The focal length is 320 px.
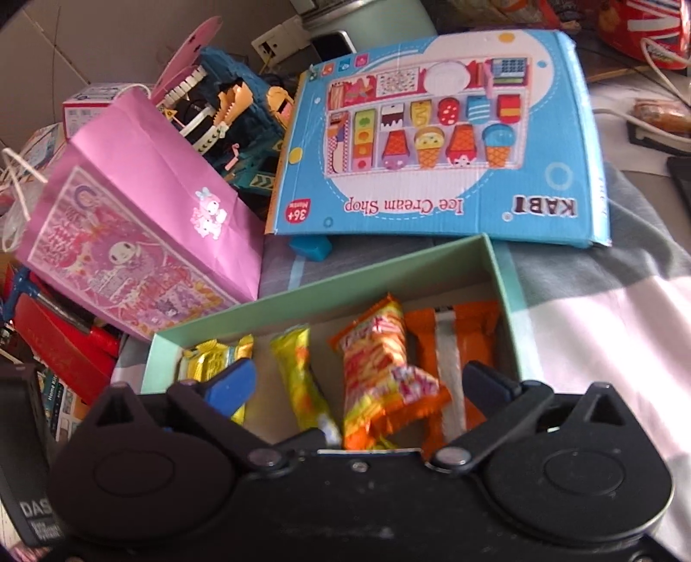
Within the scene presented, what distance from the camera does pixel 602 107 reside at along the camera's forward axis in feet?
0.888

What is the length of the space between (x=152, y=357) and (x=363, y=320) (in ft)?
0.903

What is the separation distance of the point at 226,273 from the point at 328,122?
199 mm

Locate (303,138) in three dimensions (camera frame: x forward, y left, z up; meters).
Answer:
(0.335, 0.061, 0.166)

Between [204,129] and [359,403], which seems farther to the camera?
[204,129]

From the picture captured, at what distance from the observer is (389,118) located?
284mm

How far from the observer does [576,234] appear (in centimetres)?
20.0

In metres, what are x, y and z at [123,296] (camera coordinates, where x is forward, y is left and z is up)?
(0.319, 0.288, -0.013)

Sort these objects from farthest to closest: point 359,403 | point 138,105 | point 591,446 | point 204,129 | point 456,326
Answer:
point 204,129 → point 138,105 → point 456,326 → point 359,403 → point 591,446

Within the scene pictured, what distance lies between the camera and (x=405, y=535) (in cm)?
3.8

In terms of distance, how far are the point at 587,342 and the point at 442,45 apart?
12.29 inches

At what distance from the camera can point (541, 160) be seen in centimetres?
21.5

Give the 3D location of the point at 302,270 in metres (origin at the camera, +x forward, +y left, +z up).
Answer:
(0.353, 0.061, 0.017)

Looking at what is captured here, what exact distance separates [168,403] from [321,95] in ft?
1.190

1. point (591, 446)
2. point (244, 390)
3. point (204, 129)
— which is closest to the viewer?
point (591, 446)

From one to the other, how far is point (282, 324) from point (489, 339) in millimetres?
189

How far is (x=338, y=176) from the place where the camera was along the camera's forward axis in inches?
12.06

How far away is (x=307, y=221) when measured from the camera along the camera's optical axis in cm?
31.9

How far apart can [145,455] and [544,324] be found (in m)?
0.231

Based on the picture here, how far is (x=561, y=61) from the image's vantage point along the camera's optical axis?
202 mm

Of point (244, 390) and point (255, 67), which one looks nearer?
point (244, 390)

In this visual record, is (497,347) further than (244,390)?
Yes

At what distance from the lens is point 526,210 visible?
22.1 cm
